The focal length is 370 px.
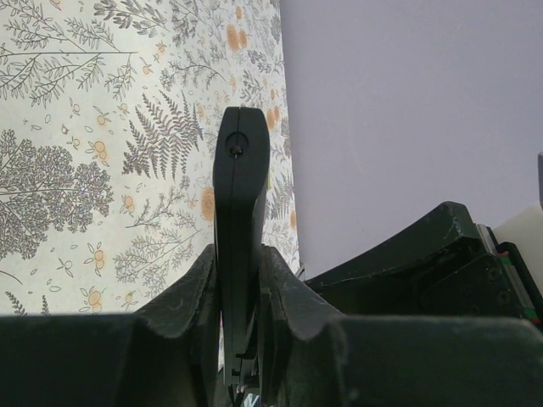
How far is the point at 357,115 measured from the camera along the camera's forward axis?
30.75 inches

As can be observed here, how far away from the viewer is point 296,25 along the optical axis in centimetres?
78.2

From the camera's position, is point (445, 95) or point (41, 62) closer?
point (41, 62)

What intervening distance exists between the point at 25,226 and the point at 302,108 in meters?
0.657

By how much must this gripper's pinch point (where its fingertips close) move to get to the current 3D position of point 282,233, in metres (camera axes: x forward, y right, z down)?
(0.606, 0.032, 0.042)

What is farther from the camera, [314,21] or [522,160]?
[314,21]

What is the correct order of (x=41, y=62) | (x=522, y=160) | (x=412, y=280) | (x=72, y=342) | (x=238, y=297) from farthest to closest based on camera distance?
(x=522, y=160) → (x=41, y=62) → (x=412, y=280) → (x=238, y=297) → (x=72, y=342)

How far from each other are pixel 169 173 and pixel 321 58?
51.3cm

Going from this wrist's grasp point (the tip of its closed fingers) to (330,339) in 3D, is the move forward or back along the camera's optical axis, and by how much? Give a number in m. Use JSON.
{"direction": "back", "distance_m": 0.113}

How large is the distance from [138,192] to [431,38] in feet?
2.078

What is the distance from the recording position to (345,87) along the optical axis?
777mm

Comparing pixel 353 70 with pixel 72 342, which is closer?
pixel 72 342

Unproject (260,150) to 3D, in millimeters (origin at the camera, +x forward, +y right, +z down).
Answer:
(92, -3, -13)

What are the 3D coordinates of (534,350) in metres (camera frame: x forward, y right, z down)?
(0.033, 0.023, 0.013)

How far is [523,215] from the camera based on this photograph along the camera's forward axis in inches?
6.51

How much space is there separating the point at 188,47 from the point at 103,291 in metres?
0.305

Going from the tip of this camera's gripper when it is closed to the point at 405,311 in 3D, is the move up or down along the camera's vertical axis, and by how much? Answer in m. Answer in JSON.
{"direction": "down", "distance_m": 0.037}

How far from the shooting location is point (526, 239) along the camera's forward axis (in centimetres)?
16.1

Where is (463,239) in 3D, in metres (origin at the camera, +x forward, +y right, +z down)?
(0.162, 0.083, 0.016)

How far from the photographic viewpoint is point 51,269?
0.266 meters

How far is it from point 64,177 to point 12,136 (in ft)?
0.161

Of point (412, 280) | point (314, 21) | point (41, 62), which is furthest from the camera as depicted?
point (314, 21)

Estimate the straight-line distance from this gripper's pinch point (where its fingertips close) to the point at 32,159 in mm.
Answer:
201

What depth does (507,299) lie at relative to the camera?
0.149 metres

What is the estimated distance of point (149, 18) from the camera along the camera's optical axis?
37.7 centimetres

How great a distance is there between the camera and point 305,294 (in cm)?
9.2

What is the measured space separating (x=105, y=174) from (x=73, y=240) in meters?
0.066
